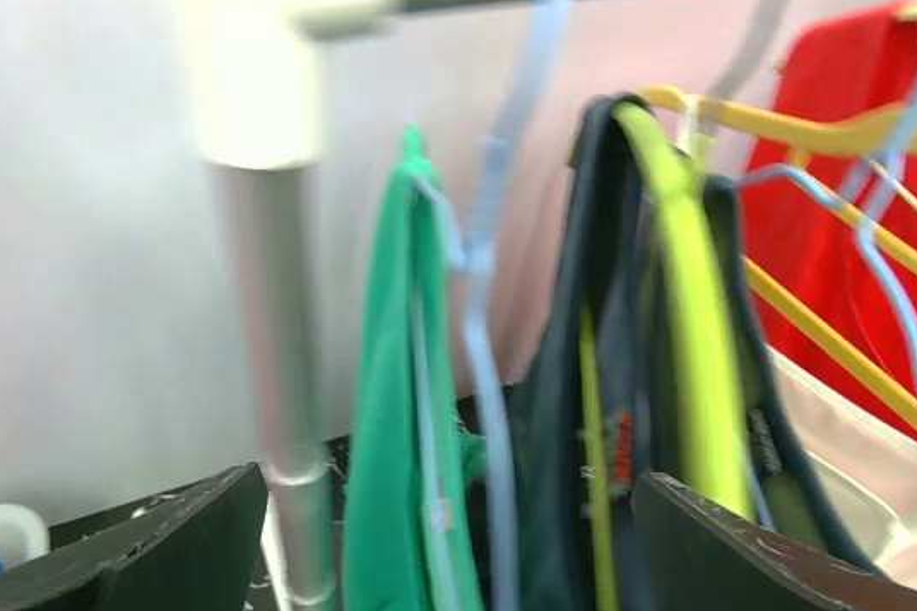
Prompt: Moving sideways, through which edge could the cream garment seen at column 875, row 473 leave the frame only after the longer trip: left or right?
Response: left

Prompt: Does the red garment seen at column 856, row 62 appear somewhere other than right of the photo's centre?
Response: no

